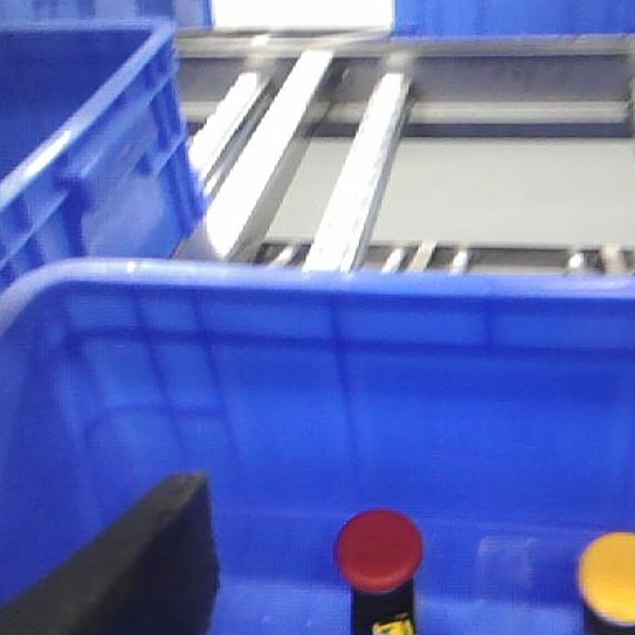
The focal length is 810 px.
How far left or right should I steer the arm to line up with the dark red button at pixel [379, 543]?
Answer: Approximately 1.9 cm left.
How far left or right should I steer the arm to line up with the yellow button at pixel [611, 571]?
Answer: Approximately 7.7 cm right.
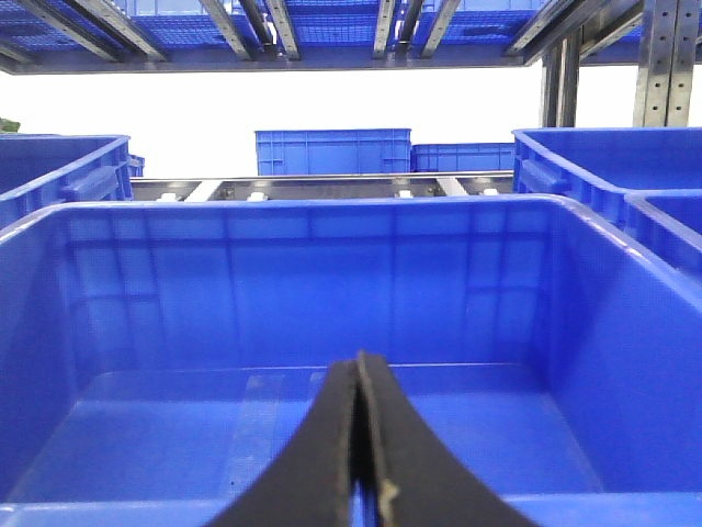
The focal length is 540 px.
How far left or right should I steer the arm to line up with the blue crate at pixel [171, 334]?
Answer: Approximately 16.3 cm left.
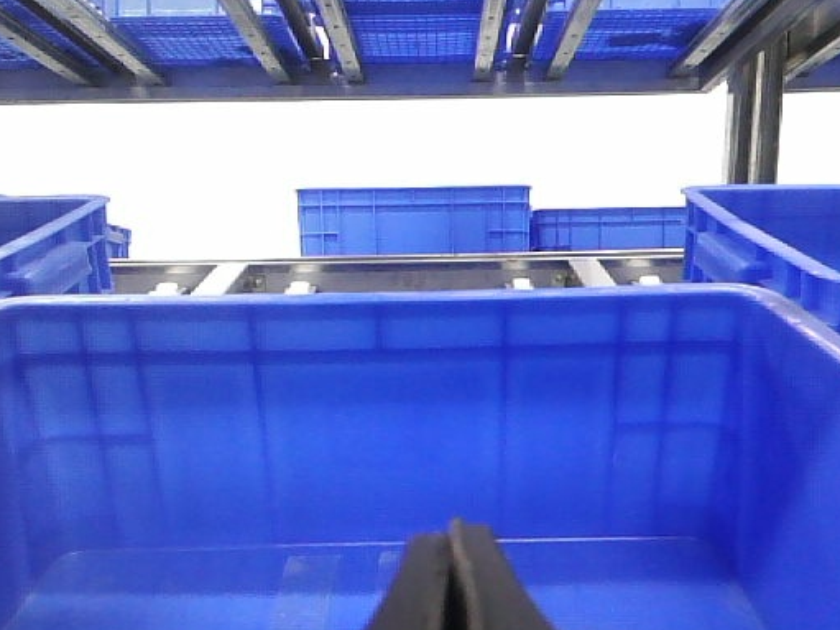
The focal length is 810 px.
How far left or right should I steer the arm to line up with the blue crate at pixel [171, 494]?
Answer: Approximately 16.3 cm left.
